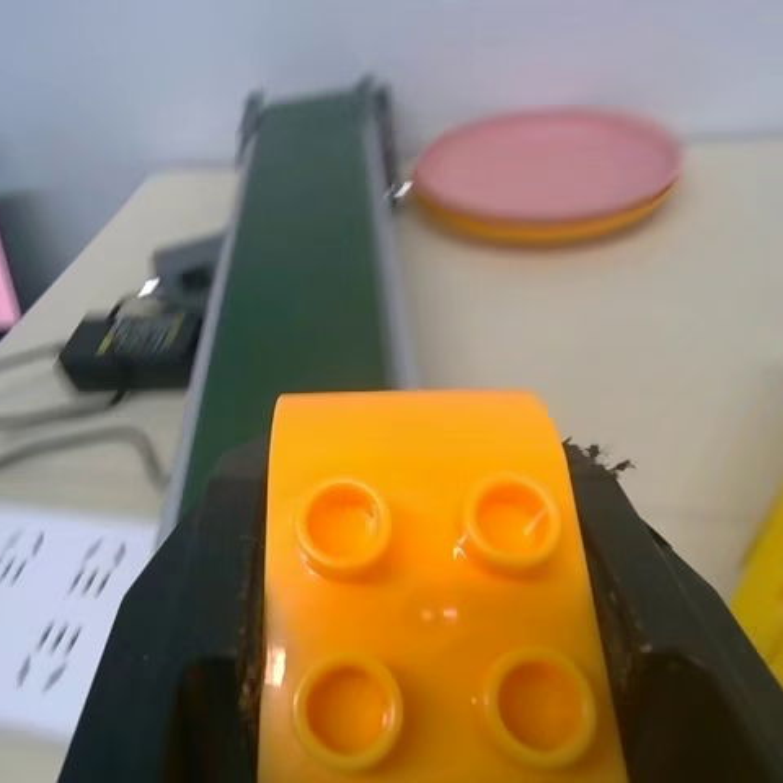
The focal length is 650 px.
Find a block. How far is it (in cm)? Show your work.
Position in the image: (434, 653)
Endpoints: (265, 587), (589, 587)
Span in pixels = 589 - 265 = 324 px
Actual span: about 3.4 cm
Distance = focal length * actual span / span in pixels = 650 * 3.4 / 324 = 6.8 cm
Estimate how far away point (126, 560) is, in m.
0.28
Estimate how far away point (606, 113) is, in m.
0.55
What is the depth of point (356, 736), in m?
0.06
